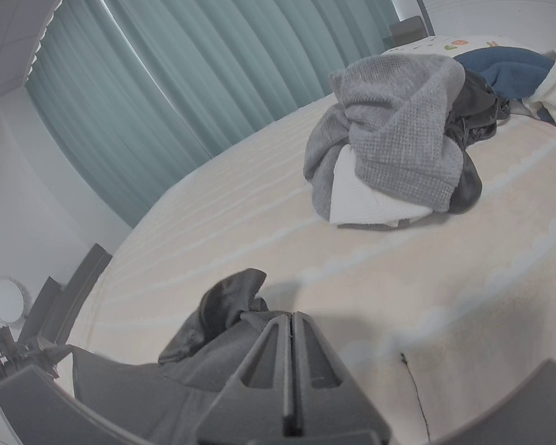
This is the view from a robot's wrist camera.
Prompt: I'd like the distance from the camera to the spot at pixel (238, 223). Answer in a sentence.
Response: The spot at pixel (238, 223) sits about 32 cm away.

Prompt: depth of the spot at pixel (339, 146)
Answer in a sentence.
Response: It's about 22 cm away.

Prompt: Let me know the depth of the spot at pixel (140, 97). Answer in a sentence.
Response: I'd say 106 cm.

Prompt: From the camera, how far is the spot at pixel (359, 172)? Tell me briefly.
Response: Approximately 15 cm.

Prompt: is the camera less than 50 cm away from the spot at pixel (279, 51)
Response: no

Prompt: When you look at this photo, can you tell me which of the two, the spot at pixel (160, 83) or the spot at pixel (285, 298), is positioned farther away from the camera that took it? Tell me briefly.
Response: The spot at pixel (160, 83), by depth.

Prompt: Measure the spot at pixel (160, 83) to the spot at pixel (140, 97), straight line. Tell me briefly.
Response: approx 22 cm

